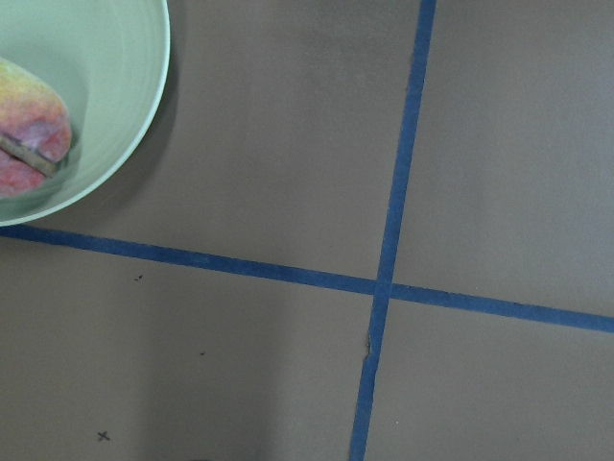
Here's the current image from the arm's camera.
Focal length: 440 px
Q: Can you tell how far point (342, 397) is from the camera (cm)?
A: 29.1cm.
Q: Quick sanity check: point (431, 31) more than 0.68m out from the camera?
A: no
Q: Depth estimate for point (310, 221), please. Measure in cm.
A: Around 29.2cm.
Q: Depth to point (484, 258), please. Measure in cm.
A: Somewhere near 29.0cm.
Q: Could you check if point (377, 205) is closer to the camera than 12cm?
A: no
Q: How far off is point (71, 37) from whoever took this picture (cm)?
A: The camera is 28.9cm from point (71, 37).
